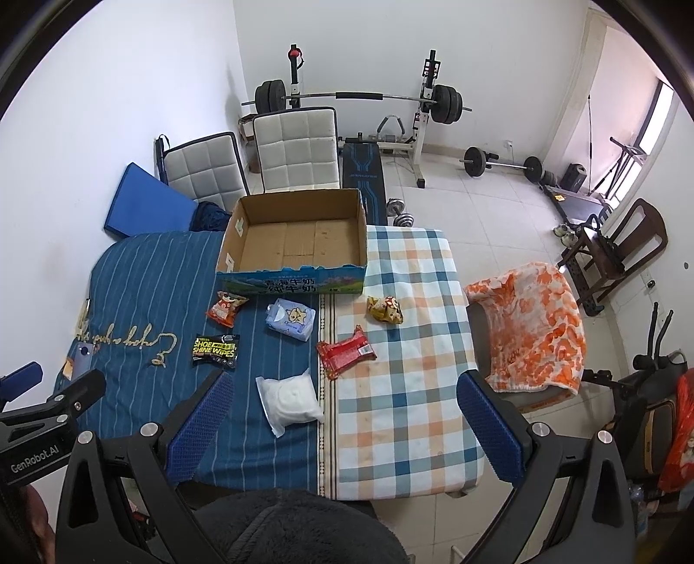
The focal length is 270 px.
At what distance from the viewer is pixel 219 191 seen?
1205mm

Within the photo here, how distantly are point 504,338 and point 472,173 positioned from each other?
80.97 inches

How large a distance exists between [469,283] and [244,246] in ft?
4.502

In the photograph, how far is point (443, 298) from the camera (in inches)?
25.90

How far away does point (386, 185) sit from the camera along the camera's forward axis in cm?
205.8

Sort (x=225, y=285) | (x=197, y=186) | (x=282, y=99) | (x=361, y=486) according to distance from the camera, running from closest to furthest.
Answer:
1. (x=361, y=486)
2. (x=225, y=285)
3. (x=197, y=186)
4. (x=282, y=99)

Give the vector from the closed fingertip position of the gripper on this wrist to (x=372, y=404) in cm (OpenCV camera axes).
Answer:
(6.0, 19.4, 40.2)

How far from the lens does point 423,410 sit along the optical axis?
0.518m

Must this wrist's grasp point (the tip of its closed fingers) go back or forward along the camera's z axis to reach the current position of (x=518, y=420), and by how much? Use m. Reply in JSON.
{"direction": "back", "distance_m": 0.056}

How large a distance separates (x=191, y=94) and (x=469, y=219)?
7.016ft

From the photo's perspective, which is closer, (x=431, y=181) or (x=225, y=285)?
(x=225, y=285)

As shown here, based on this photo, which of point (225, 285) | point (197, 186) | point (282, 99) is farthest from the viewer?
point (282, 99)

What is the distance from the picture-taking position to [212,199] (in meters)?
1.232

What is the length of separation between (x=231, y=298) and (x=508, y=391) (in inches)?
31.10

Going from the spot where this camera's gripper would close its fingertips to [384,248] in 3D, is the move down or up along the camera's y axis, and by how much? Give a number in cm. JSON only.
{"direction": "up", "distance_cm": 16.1}

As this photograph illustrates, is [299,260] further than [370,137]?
No

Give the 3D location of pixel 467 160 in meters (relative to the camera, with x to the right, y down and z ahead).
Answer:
(1.196, -1.280, 2.165)

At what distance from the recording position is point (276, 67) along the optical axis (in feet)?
5.318

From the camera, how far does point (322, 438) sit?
494 millimetres

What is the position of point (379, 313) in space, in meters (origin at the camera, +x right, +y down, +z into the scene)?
(0.083, 0.043, 0.606)

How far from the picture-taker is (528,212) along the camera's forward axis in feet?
6.612

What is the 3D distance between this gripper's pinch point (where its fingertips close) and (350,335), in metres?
0.482

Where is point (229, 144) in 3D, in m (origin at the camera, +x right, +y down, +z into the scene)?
(-0.522, -0.685, 1.026)

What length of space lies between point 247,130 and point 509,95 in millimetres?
2422

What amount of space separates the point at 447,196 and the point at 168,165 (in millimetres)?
2000

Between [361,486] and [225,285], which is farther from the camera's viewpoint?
[225,285]

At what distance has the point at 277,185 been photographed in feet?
4.548
